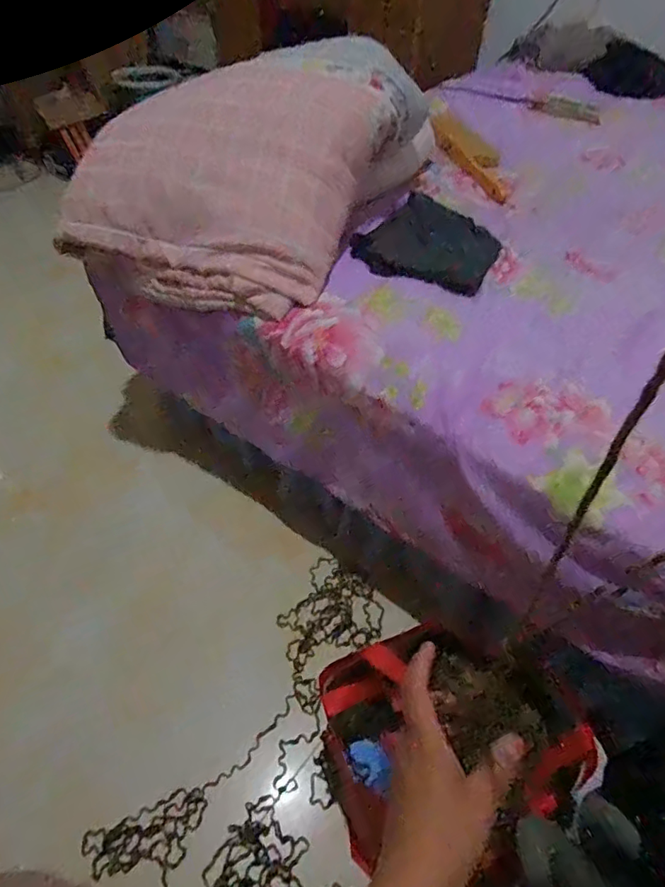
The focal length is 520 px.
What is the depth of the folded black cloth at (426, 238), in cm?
82.9
